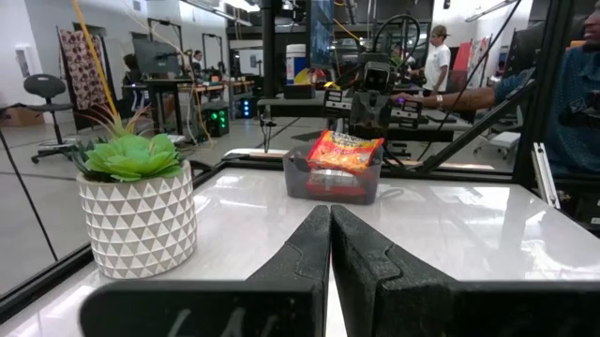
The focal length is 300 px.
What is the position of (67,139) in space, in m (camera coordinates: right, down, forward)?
(-3.352, -0.448, 4.275)

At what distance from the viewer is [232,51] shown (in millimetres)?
5446

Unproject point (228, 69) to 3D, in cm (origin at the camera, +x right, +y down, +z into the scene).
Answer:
(-133.7, -183.8, 546.8)

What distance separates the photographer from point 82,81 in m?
5.16

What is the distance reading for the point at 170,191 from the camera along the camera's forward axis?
36.4cm

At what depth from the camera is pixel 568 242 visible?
1.491 feet

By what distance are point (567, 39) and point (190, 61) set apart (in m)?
4.71

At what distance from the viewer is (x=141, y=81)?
163.59 inches

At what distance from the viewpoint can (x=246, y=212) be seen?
0.55m

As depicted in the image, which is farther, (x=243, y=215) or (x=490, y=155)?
(x=490, y=155)

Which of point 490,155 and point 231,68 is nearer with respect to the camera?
point 490,155

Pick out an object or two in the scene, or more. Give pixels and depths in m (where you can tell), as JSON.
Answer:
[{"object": "gray bin", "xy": [334, 185], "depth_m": 0.598}, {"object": "person", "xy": [438, 57]}]

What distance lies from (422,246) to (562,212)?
0.32m

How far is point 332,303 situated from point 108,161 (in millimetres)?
291

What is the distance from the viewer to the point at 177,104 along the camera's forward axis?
447.3cm

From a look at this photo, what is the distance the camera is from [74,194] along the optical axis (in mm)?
2766

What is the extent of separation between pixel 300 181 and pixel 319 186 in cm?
4.0

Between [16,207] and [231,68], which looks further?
[231,68]
